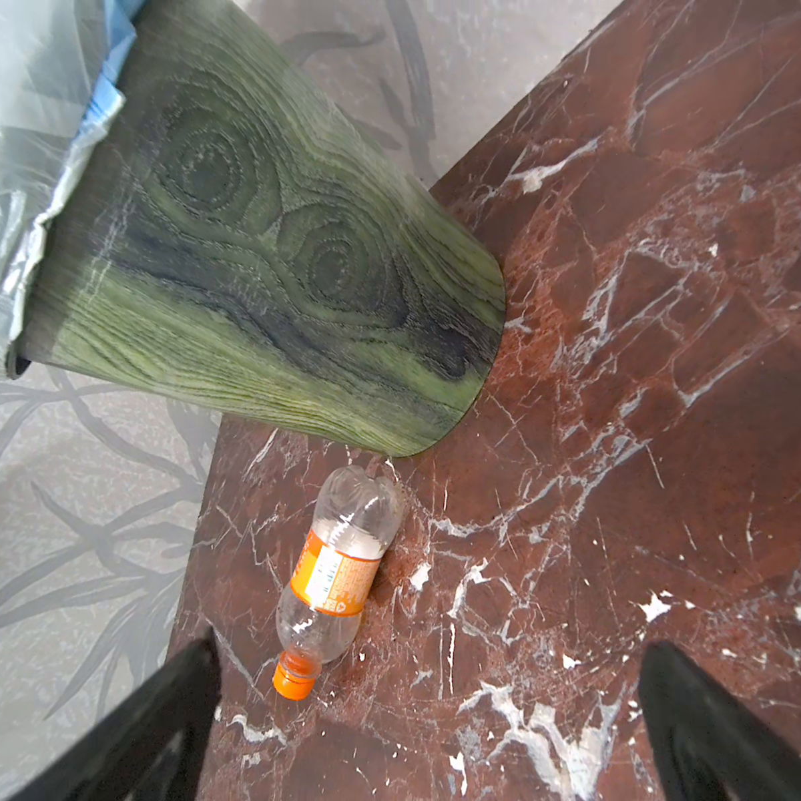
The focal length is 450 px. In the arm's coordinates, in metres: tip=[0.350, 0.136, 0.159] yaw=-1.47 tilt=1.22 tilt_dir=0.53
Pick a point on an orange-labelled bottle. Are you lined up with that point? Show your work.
Orange-labelled bottle: at (337, 568)
Spot straight below the gripper: (698, 679)
Error right in the image ≈ -0.195 m
Error up in the image ≈ 0.068 m
Image right, in the arm's axes = (cos(yaw), sin(yaw)) = (cos(-1.47), sin(-1.47)) = (0.101, -0.995)
Image up, in the arm's axes = (-sin(yaw), cos(yaw)) = (0.995, 0.101)
Move = error right × image right + error up × image up = -0.195 × (0.101, -0.995) + 0.068 × (0.995, 0.101) = (0.048, 0.201) m
New position = tip + move = (0.350, 0.136) + (0.048, 0.201) = (0.398, 0.337) m
Distance to move = √(0.048² + 0.201²) = 0.207 m
Lined up (within 0.02 m)? 0.207 ≥ 0.02, so no
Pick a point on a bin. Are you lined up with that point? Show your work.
Bin: at (250, 264)
Spot straight below the gripper: (698, 679)
Error right in the image ≈ -0.084 m
Error up in the image ≈ 0.159 m
Image right, in the arm's axes = (cos(yaw), sin(yaw)) = (cos(-1.47), sin(-1.47)) = (0.101, -0.995)
Image up, in the arm's axes = (-sin(yaw), cos(yaw)) = (0.995, 0.101)
Move = error right × image right + error up × image up = -0.084 × (0.101, -0.995) + 0.159 × (0.995, 0.101) = (0.150, 0.100) m
New position = tip + move = (0.350, 0.136) + (0.150, 0.100) = (0.500, 0.236) m
Distance to move = √(0.150² + 0.100²) = 0.180 m
Lined up (within 0.02 m)? 0.180 ≥ 0.02, so no
